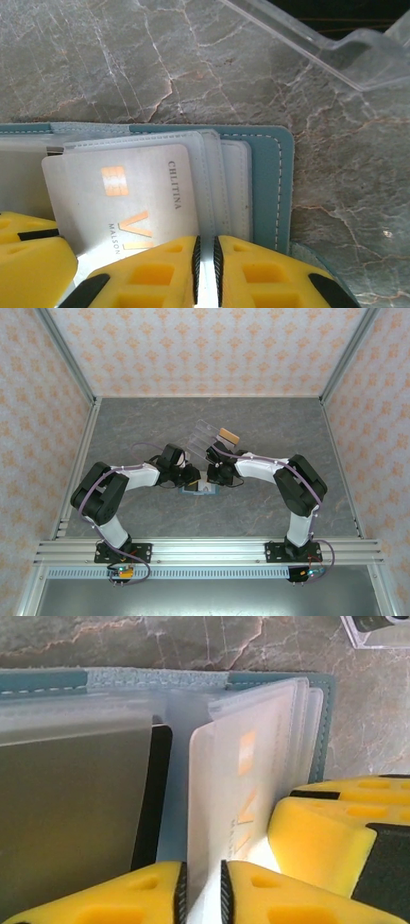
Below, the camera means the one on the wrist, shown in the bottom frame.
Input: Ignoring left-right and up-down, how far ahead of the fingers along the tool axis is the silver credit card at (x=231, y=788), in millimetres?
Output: 15
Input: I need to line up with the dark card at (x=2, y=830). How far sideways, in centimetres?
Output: left 4
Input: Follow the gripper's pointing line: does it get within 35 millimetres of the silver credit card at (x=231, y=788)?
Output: Yes.
